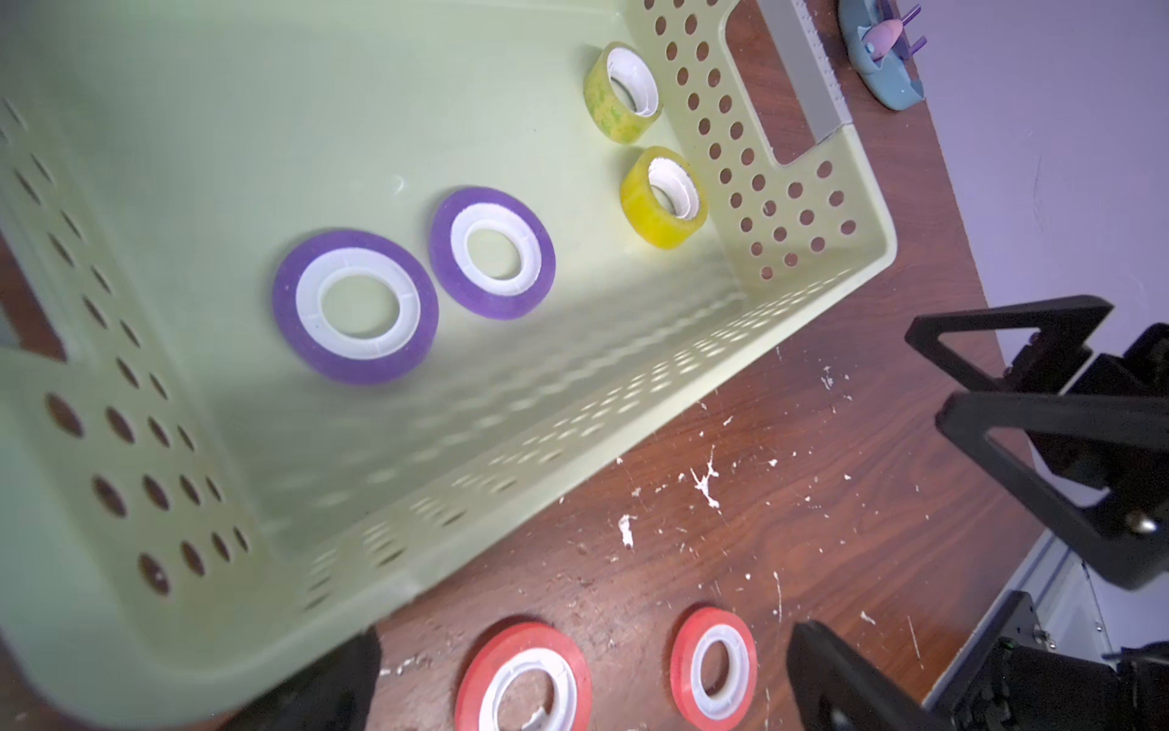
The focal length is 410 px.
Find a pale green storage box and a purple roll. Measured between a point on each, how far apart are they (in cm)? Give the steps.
Pale green storage box: at (209, 130), depth: about 13.9 cm
Purple roll: at (338, 254), depth: about 15.1 cm
Offset across the image: about 5.1 cm
Depth offset = 15.1 - 13.9 = 1.2 cm
Distance = sqrt(offset across the image^2 + depth offset^2) = sqrt(5.1^2 + 1.2^2) = 5.2 cm
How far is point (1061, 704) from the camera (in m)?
0.297
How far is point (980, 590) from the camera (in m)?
0.376
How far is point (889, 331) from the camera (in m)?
0.371
